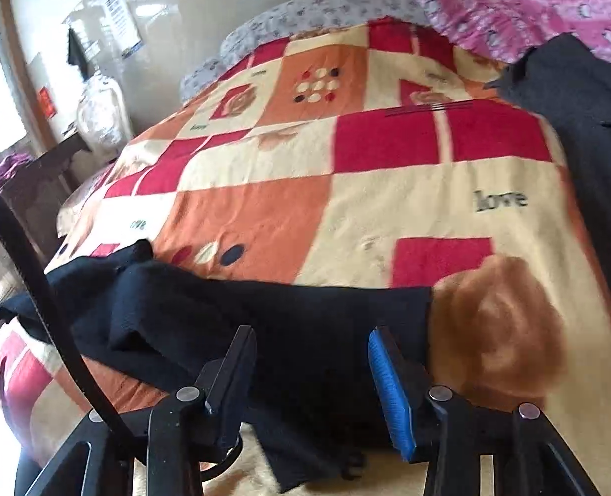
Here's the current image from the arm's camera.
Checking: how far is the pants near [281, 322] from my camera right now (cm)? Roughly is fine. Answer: 20 centimeters or so.
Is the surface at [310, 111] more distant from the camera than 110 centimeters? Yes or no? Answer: No
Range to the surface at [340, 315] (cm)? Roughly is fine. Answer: It's roughly 19 centimeters from the lens.
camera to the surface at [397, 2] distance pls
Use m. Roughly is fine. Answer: Roughly 0.71 meters from the viewpoint.
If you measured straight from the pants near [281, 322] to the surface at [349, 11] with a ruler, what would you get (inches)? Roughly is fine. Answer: I get 40 inches.
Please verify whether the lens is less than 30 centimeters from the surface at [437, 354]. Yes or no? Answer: Yes
